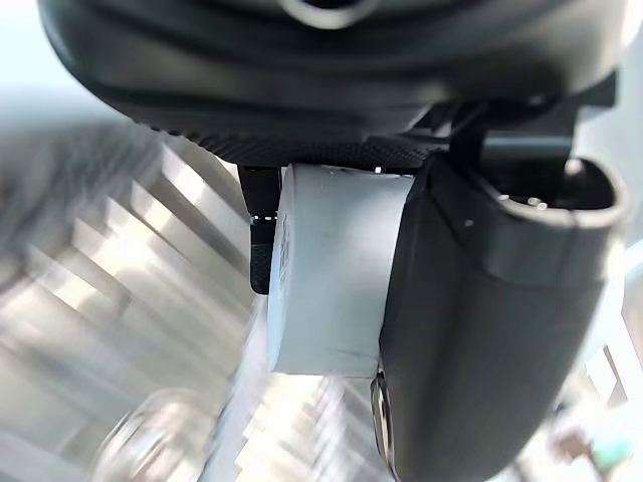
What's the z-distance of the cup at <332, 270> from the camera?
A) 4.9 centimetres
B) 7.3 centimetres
B) 7.3 centimetres

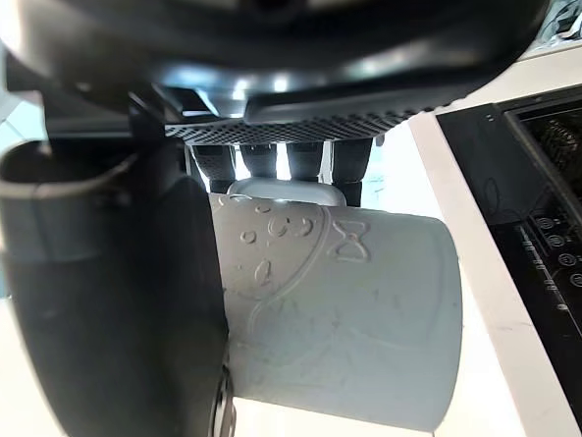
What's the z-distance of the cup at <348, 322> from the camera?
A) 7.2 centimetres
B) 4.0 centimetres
A) 7.2 centimetres

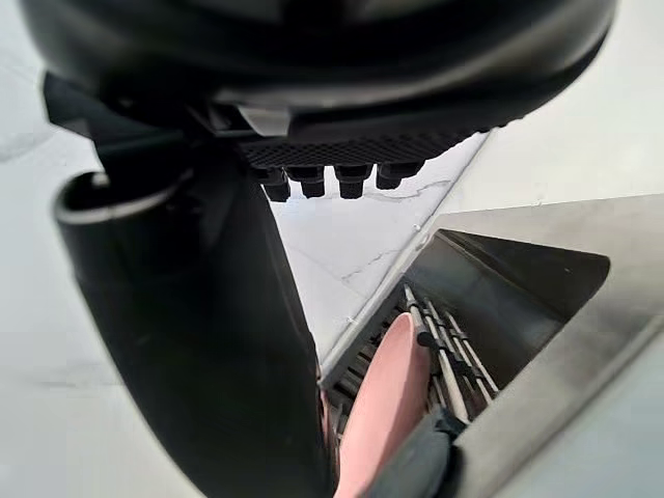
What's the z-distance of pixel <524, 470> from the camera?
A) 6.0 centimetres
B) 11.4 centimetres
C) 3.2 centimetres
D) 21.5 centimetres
A) 6.0 centimetres

